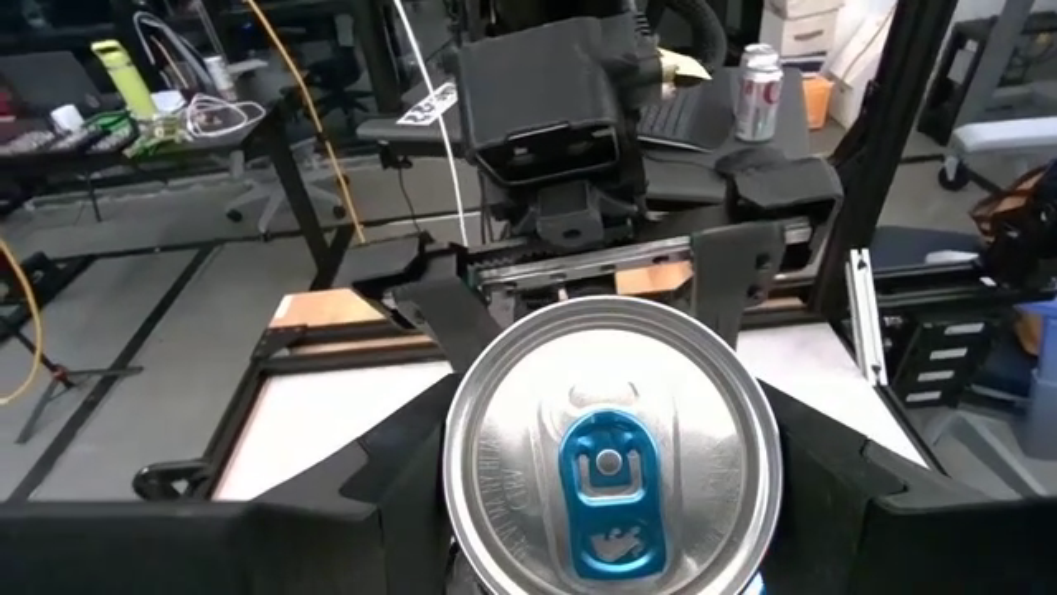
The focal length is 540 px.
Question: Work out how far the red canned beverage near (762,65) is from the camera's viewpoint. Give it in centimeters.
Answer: Somewhere near 86cm.

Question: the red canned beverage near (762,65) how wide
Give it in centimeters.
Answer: It measures about 6cm.

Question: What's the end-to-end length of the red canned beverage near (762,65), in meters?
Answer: My estimate is 0.16m.

